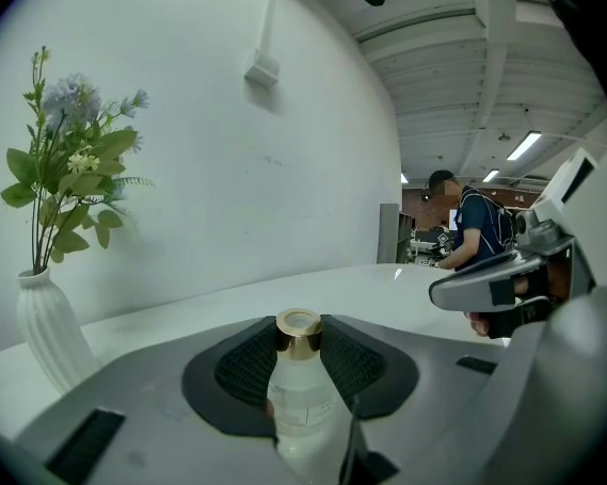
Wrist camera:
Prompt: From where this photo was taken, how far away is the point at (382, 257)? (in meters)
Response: ~1.035 m

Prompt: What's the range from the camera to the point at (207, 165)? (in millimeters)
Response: ~266 mm

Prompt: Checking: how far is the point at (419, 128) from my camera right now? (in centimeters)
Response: ~185.3 cm

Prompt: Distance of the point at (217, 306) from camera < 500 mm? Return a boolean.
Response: True

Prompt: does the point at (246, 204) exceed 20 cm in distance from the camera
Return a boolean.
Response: True

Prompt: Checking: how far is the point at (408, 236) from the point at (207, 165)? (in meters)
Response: ~1.632 m

